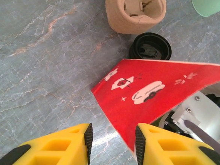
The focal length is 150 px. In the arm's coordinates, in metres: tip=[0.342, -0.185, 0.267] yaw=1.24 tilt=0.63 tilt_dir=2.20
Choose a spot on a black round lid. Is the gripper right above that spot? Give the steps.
Black round lid: at (149, 46)
Spot straight below the gripper: (70, 96)
Gap right in the image ≈ 0.182 m
Gap up in the image ≈ 0.116 m
Image right, in the arm's axes = (cos(yaw), sin(yaw)) = (cos(1.24), sin(1.24)) = (0.325, 0.946)
Image up, in the arm's axes = (-sin(yaw), cos(yaw)) = (-0.946, 0.325)
Move = gap right · image right + gap up · image up = 0.182 · (0.325, 0.946) + 0.116 · (-0.946, 0.325) = (-0.051, 0.210) m
New position = tip + move = (0.342, -0.185) + (-0.051, 0.210) = (0.291, 0.025) m
Length of the move = √((-0.051)² + 0.210²) = 0.216 m
Lined up (within 0.02 m)? 0.216 ≥ 0.02, so no
